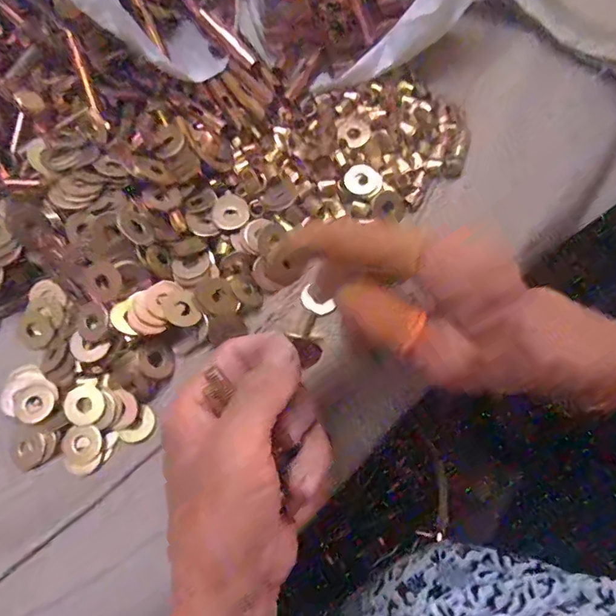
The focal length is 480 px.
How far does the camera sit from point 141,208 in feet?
0.904

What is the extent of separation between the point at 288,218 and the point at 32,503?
20.8 cm

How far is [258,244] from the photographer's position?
282 millimetres

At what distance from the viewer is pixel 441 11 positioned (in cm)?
29.6

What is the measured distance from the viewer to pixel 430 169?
0.988 feet

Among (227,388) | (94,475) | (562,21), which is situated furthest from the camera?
(562,21)

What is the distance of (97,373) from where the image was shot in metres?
0.263

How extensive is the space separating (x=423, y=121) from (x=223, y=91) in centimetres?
12.9

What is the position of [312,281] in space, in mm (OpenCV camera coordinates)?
(3, -15, 282)

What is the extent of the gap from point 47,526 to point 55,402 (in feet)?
0.210

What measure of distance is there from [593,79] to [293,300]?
0.232 metres

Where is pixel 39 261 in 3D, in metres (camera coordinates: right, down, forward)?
(-0.151, -0.025, 0.281)

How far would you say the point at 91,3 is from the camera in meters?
0.272

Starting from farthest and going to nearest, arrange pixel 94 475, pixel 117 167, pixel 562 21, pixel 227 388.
1. pixel 562 21
2. pixel 117 167
3. pixel 94 475
4. pixel 227 388

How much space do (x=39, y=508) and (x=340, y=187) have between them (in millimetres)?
244

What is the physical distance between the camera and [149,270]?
10.55 inches

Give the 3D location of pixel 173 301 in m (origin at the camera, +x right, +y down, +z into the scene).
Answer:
(-0.072, -0.002, 0.263)

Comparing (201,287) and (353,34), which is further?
(353,34)

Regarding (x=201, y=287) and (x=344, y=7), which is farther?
(x=344, y=7)

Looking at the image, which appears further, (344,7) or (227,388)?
(344,7)

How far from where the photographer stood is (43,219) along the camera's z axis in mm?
275

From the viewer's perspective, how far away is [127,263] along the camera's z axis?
0.874 ft

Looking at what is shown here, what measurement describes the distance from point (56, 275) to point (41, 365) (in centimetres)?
5.2
